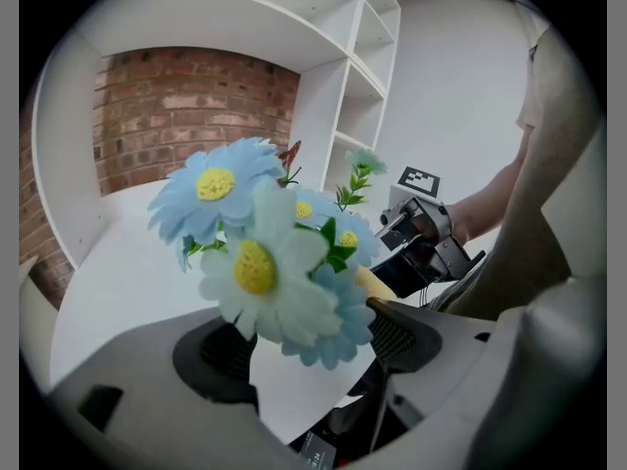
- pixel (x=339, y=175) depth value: 0.700 m.
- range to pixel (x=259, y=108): 0.423 m.
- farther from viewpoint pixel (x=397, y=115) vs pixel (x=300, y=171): Pixel (x=397, y=115).
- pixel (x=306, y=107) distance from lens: 0.402 m.
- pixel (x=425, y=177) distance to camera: 0.151 m.
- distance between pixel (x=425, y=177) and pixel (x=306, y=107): 0.492 m.
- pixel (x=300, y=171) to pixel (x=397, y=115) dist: 0.764 m.
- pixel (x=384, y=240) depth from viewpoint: 0.142 m.
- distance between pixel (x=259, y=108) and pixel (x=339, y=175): 0.489 m.
